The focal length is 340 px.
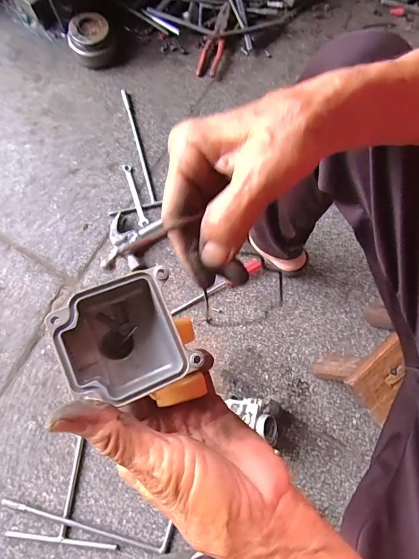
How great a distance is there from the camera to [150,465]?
6.24 inches

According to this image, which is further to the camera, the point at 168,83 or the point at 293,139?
the point at 168,83

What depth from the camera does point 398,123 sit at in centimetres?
23.0

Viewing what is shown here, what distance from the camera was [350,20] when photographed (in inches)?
33.42

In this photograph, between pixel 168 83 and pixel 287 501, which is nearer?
pixel 287 501

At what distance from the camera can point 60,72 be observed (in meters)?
0.799

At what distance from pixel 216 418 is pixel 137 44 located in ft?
2.843

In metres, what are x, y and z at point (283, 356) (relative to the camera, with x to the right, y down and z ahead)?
(0.145, 0.151, 0.663)

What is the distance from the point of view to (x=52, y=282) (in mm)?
686

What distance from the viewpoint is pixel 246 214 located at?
15.8 cm

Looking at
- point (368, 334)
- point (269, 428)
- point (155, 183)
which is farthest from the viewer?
point (155, 183)

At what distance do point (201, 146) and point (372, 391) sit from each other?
441 millimetres

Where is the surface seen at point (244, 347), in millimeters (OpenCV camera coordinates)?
(69, 134, 664)

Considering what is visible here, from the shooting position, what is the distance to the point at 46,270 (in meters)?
0.692

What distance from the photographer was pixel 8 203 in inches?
28.54

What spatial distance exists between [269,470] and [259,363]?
48.0cm

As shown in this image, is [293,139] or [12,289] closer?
[293,139]

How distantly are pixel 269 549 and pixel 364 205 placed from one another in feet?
1.006

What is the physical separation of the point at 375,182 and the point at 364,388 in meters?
0.301

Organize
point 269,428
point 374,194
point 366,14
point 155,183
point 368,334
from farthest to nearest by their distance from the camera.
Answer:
point 366,14
point 155,183
point 368,334
point 269,428
point 374,194

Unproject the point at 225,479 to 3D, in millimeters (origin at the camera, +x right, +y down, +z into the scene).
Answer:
(8, 98, 164)

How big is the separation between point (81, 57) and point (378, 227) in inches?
31.63

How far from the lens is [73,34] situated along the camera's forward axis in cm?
77.0
